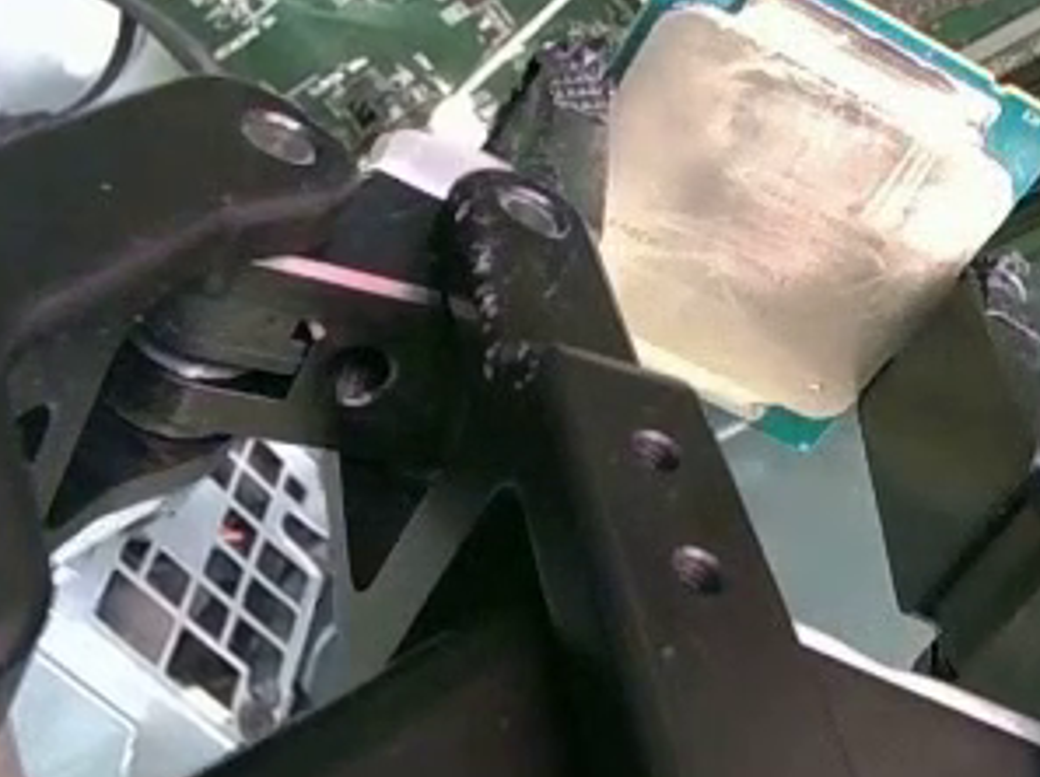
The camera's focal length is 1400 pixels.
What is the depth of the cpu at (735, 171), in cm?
15.0
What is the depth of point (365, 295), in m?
0.105
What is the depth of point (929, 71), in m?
0.139
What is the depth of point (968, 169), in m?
0.141
